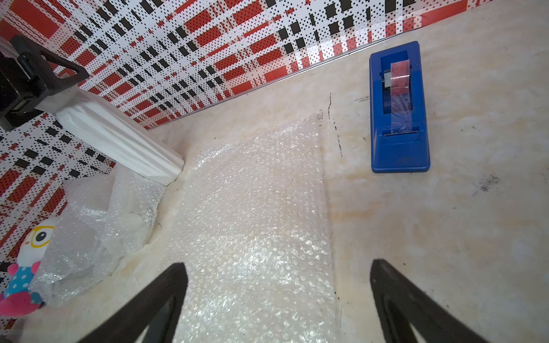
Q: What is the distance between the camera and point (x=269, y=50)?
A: 47.0 cm
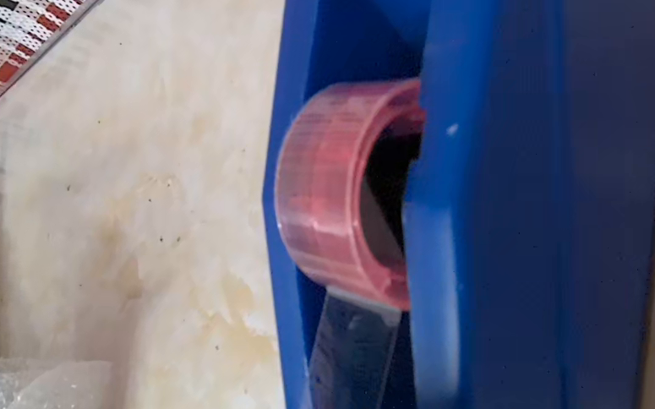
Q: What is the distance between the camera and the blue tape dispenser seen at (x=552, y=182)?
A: 9.2 cm
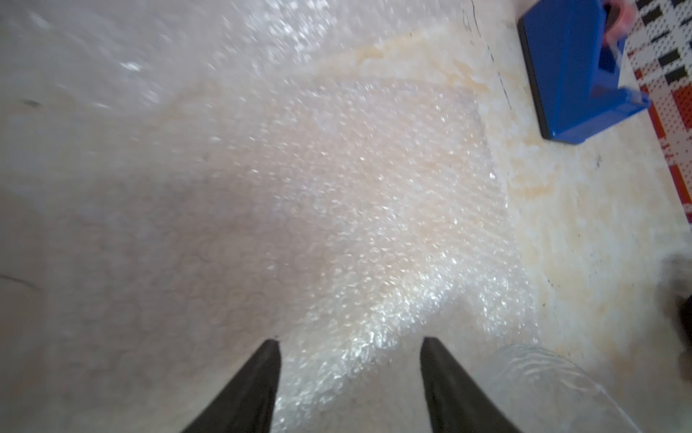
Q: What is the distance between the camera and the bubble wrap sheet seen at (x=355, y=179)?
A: 16.9 cm
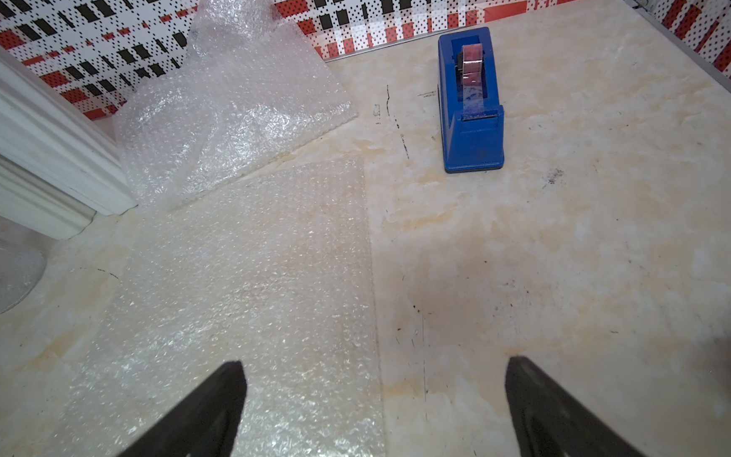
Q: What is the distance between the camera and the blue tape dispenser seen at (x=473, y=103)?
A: 28.2 cm
